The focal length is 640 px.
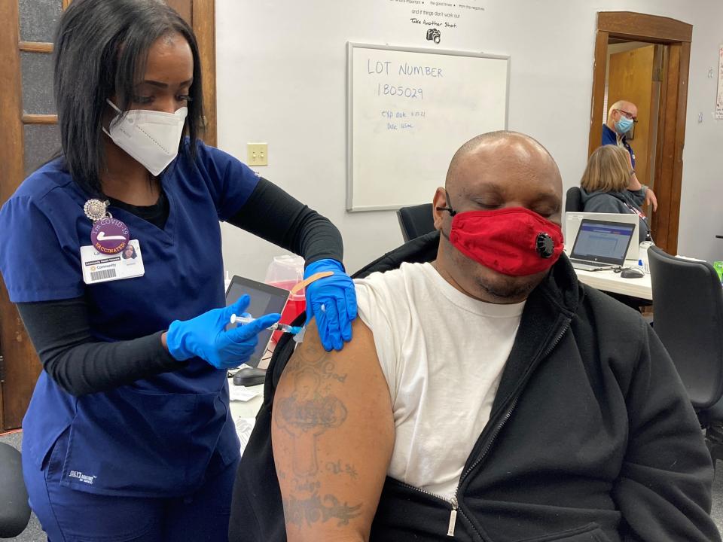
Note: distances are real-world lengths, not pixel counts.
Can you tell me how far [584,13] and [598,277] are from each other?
2.31 metres

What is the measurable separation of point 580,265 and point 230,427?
8.57 ft

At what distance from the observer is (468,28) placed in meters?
3.99

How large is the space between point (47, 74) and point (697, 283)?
9.11ft

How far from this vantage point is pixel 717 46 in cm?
529

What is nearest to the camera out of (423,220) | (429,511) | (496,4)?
(429,511)

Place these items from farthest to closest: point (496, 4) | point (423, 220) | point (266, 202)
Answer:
point (496, 4) → point (423, 220) → point (266, 202)

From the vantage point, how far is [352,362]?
3.35ft

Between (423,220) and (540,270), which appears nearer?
(540,270)

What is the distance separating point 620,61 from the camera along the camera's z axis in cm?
614

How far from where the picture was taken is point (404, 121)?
380 cm

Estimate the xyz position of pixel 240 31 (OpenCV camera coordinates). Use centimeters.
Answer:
(-62, -123, 328)

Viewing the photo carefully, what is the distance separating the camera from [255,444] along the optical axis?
108 centimetres

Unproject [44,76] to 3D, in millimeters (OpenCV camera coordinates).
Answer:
(-1409, -864, 2836)

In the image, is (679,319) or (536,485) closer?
(536,485)

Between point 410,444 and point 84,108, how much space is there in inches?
30.4

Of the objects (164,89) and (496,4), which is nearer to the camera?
(164,89)

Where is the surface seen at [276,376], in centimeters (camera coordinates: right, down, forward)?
(-14, 18, 108)

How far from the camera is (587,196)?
13.4 feet

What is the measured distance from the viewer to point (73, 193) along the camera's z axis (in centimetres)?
109

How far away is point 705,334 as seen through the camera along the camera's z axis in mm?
2184

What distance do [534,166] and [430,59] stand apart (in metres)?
2.96

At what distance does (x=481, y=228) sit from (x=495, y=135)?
19cm
